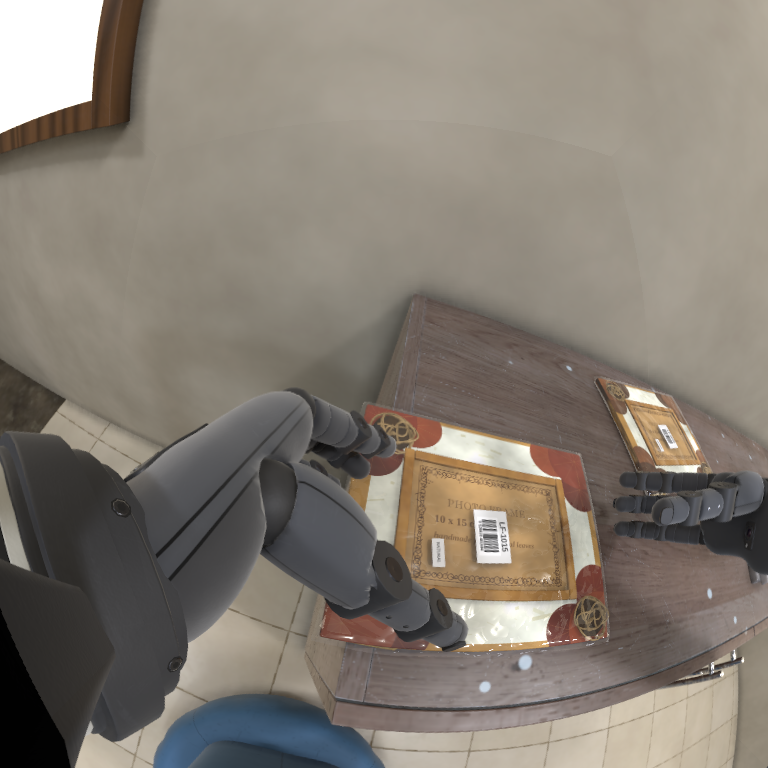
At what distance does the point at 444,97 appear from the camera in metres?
0.28

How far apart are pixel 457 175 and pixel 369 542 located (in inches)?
15.63

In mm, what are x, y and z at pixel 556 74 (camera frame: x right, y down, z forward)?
(192, -344, 224)

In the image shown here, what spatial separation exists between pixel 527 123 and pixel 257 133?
1.080 feet

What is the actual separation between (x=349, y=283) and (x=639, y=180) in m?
0.43

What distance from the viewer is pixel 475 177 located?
1.110 feet

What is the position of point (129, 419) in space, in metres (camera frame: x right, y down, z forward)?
(-0.863, 0.120, 0.911)

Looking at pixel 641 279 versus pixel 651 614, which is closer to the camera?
pixel 651 614

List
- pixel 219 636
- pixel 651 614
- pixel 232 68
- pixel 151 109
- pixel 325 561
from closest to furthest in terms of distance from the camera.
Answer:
pixel 325 561, pixel 651 614, pixel 232 68, pixel 151 109, pixel 219 636

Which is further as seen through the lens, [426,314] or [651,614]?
[426,314]

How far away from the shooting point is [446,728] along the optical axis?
0.13 metres

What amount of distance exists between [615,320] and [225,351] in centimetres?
69.2

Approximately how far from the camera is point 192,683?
53.4 centimetres

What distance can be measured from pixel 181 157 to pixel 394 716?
0.65 meters

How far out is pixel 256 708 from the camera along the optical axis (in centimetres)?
45.3

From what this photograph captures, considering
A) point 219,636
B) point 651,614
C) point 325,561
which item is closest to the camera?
point 325,561

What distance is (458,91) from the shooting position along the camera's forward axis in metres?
0.27

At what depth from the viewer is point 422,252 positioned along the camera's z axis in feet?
1.38

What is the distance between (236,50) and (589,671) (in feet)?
2.41

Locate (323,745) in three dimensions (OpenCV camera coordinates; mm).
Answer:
(-129, 768, 407)

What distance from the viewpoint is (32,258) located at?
19.17 inches

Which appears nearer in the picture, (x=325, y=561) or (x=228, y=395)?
(x=325, y=561)

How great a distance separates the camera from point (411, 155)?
33.2 cm
